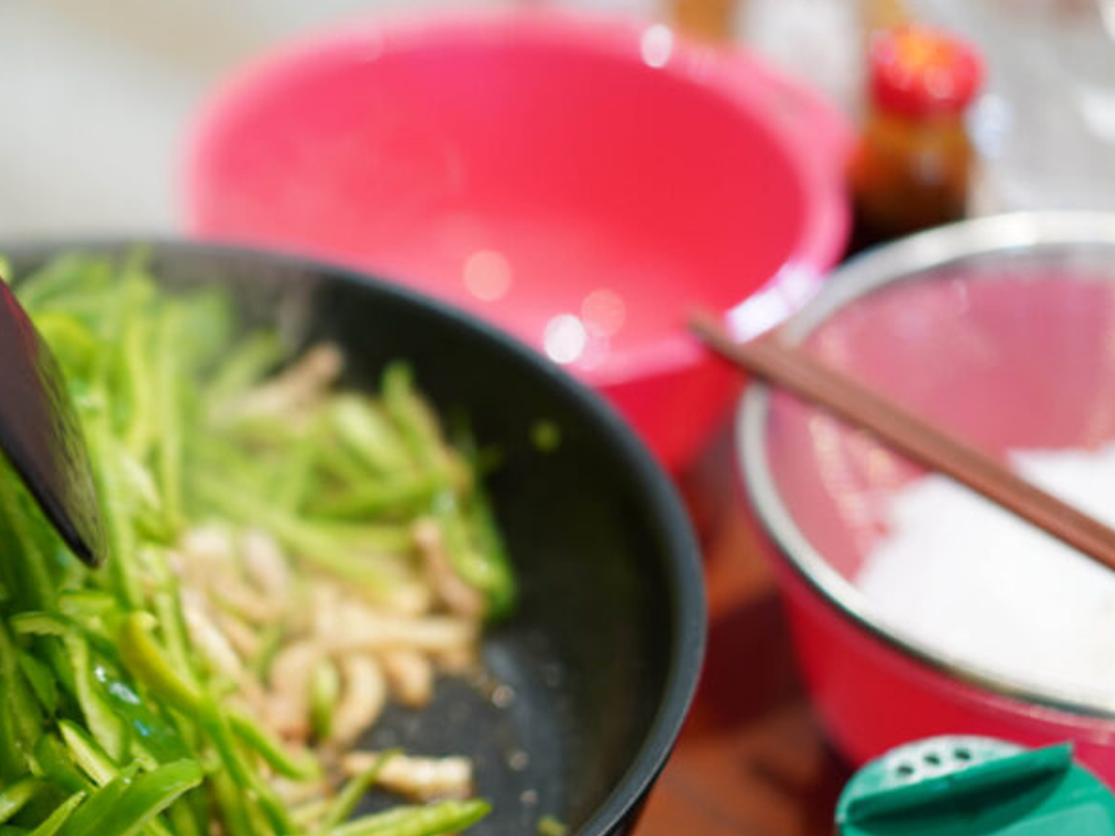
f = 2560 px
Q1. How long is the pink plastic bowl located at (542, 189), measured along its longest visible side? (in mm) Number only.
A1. 204

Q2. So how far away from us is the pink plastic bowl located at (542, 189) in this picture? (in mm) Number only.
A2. 828

